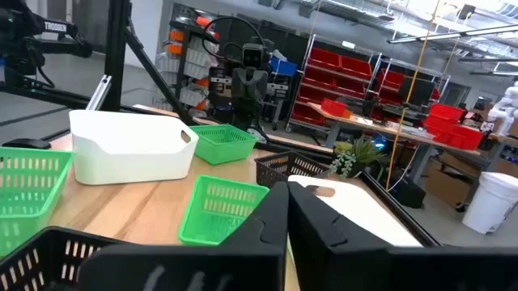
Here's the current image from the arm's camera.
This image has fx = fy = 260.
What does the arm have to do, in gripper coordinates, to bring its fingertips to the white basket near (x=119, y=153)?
In the gripper's own frame, the offset from the fingertips to the white basket near (x=119, y=153) is 0.221 m to the left, 0.091 m down and 0.266 m forward.
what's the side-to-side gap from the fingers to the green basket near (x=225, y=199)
The arm's lateral step to align the jaws with the green basket near (x=225, y=199) is 0.064 m to the left.
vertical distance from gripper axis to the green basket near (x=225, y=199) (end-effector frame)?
According to the wrist camera, the green basket near (x=225, y=199) sits relative to the claw's center line at 0.160 m down.
